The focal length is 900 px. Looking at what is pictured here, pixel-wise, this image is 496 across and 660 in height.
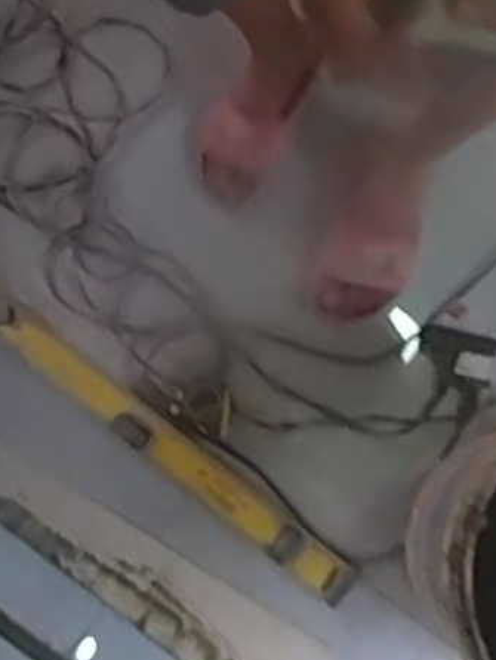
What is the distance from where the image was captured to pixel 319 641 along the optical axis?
1061mm

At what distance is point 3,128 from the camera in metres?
1.155

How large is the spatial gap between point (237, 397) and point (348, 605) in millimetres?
277

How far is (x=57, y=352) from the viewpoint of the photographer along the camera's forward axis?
107.6cm

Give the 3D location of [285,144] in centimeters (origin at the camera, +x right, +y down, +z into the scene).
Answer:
(4.3, -22.1, 107.7)

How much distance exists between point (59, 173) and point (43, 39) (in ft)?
0.622

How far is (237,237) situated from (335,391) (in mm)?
221

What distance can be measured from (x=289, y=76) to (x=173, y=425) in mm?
440

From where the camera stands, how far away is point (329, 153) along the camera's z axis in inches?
42.88

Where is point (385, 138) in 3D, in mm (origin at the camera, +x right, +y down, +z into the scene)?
(164, -230, 1095)

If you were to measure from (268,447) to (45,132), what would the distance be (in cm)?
49.6

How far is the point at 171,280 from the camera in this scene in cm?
106.4

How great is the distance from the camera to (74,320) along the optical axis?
109.0 centimetres

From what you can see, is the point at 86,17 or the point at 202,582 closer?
the point at 202,582

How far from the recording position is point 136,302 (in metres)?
1.070

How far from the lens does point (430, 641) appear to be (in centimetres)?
107.1

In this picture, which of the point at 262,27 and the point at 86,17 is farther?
the point at 86,17

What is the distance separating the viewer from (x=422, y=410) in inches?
43.50

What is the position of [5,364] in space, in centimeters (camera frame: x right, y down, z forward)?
(-31.0, 4.4, 113.0)

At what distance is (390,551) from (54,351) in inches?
18.42
